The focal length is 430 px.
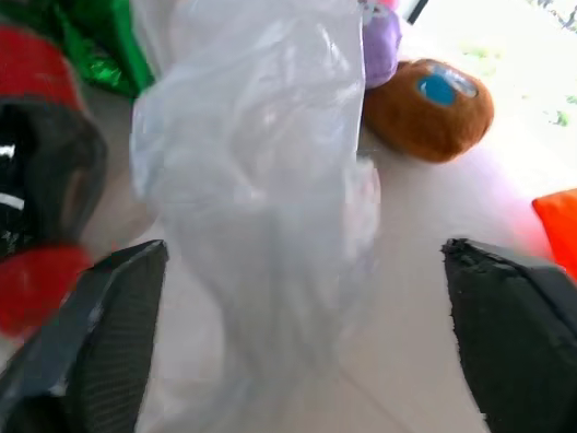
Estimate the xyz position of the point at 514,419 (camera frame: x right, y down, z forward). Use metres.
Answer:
(0.038, 0.034, 0.073)

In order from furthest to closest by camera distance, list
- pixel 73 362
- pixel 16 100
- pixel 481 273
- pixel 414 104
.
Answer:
pixel 414 104
pixel 16 100
pixel 481 273
pixel 73 362

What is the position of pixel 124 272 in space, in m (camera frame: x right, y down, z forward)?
(-0.029, 0.010, 0.074)

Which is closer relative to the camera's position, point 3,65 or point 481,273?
point 481,273

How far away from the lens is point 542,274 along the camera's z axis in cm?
7.4

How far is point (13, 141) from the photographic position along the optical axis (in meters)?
0.12

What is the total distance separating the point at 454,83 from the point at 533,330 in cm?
28.4

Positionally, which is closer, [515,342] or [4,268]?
[515,342]

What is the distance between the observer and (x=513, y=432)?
0.241 ft

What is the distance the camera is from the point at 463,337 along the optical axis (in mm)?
92

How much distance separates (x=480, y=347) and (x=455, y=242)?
0.98 inches

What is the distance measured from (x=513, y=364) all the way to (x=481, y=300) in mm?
14

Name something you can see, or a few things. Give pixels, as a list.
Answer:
- loose film (258, 176)

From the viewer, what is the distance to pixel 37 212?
0.390ft

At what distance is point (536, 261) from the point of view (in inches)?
3.10

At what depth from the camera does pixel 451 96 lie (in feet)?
1.01

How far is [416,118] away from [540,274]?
0.25 metres

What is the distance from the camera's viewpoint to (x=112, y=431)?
0.212 feet
